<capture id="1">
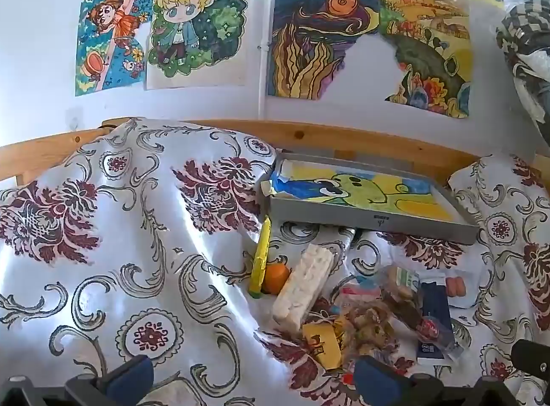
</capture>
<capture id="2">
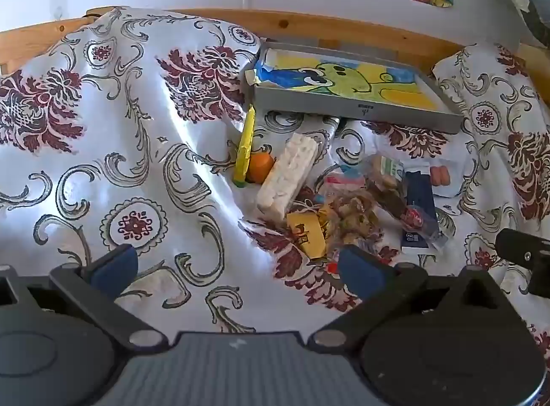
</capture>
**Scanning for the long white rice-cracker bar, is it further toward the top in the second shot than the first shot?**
yes

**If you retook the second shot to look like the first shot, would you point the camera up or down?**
up

